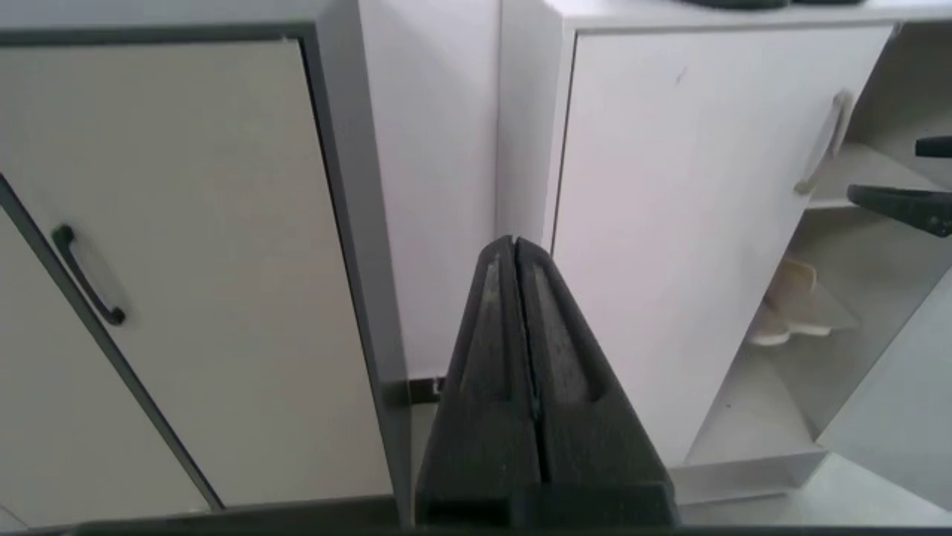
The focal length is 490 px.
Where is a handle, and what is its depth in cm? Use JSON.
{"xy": [841, 110], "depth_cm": 43.5}
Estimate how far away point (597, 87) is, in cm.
39.4
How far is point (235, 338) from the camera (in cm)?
50.6
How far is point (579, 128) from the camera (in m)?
0.414
